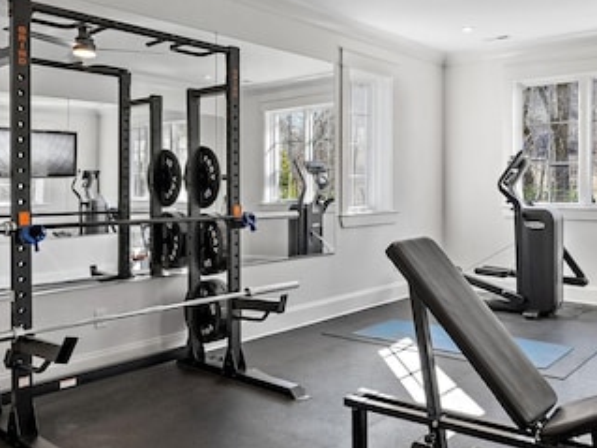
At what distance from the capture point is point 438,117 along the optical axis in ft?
21.5

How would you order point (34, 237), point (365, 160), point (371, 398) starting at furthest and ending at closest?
1. point (365, 160)
2. point (34, 237)
3. point (371, 398)

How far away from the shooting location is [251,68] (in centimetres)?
478

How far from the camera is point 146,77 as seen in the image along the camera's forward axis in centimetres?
410

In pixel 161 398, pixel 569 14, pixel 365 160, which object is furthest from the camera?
pixel 365 160

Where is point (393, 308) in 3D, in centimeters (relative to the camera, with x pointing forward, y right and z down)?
(571, 92, 80)

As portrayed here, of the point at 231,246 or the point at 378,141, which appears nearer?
the point at 231,246

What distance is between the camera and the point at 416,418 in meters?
2.18

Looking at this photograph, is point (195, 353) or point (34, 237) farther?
point (195, 353)

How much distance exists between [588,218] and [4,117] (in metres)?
4.76

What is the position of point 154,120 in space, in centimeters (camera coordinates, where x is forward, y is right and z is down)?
(408, -89, -67)

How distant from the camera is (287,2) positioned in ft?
15.7

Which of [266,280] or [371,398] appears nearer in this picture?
[371,398]

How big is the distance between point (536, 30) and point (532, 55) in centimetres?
57

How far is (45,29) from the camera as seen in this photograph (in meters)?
3.63

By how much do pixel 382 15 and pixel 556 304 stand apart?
2.95 meters

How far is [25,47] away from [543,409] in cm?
268

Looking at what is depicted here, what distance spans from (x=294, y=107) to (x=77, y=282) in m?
2.15

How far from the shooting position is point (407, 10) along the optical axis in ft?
16.0

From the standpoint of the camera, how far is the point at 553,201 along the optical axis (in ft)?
19.1

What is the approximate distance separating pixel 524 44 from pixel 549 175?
137 cm

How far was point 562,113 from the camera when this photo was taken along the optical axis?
5703 millimetres

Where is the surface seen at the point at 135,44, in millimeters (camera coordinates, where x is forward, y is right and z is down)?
(3945, -976, -1120)
